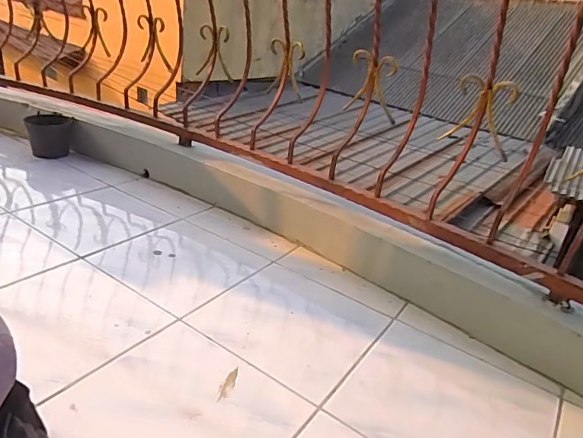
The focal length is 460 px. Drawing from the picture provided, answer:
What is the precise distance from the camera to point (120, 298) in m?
0.856

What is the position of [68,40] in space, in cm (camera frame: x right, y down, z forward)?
(-80.4, -64.5, 160.7)

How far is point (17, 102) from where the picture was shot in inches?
62.95

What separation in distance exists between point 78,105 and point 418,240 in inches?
48.55

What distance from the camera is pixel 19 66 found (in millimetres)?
1597

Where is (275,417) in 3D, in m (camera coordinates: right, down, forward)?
(-0.024, 0.290, 0.666)

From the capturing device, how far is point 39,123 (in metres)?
1.467

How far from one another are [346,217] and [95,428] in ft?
2.211

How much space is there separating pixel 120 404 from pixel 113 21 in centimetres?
133.0

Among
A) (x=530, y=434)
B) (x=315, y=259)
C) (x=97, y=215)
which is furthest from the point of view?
(x=97, y=215)

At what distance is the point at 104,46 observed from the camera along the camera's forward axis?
1.563 meters

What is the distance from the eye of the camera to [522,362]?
0.859 meters

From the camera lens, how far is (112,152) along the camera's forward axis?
146.3 centimetres

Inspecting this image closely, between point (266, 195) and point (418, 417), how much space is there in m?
0.655

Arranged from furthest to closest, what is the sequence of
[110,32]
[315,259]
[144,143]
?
[110,32]
[144,143]
[315,259]

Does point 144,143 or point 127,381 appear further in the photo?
point 144,143

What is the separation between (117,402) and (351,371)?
37.5 centimetres

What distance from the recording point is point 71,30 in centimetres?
157.7

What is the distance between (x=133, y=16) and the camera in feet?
4.806

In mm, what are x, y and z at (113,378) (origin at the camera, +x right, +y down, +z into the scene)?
(-274, 245, 686)

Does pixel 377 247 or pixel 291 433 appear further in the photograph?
pixel 377 247

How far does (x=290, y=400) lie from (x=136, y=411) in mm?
228

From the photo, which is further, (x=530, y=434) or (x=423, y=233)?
(x=423, y=233)
